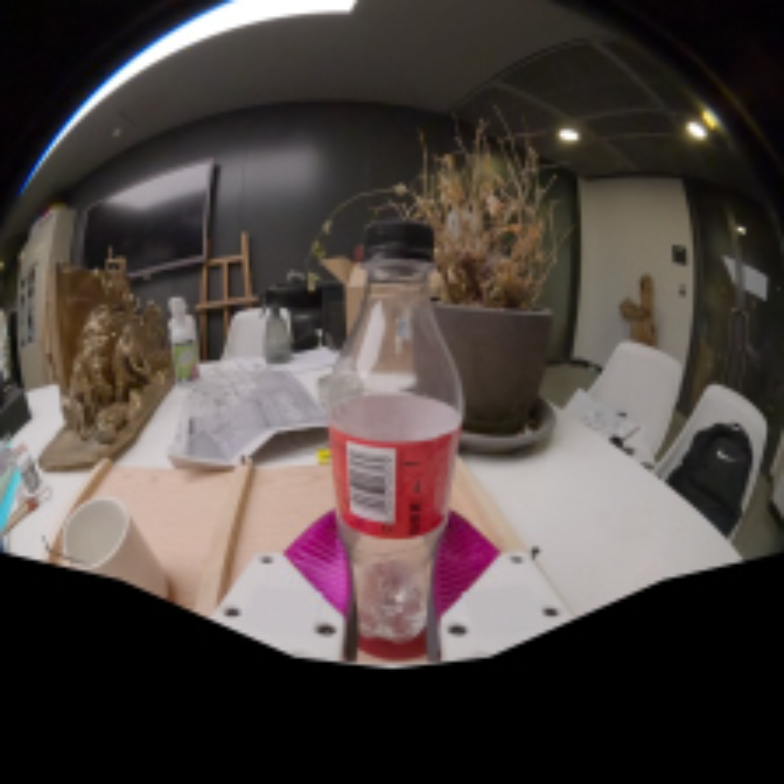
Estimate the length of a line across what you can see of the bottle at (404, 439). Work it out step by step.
True size ≈ 4.0 cm
Endpoints: (330, 439), (456, 439)
Apparent size = 456 - 330 = 126 px
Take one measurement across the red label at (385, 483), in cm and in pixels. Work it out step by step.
True size ≈ 3.8 cm
Endpoints: (336, 482), (448, 485)
Apparent size = √((448 - 336)² + (485 - 482)²) = 112 px
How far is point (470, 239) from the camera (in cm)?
43.2
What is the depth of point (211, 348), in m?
2.14
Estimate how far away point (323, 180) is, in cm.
192.7
